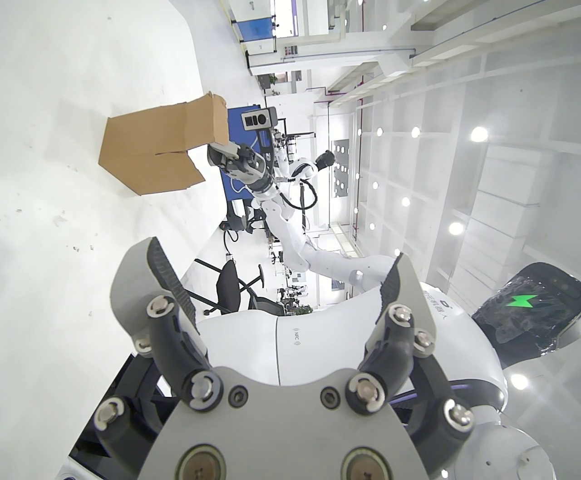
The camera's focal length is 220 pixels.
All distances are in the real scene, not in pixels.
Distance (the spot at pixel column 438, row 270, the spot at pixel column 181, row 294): 5.47 m
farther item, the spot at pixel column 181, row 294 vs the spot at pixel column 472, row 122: the spot at pixel column 472, row 122
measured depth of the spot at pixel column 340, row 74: 5.87 m
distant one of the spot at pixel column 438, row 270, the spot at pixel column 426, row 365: the spot at pixel column 438, row 270
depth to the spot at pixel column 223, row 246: 2.91 m
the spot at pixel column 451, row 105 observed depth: 3.62 m
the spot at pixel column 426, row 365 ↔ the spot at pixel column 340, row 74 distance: 7.70 m
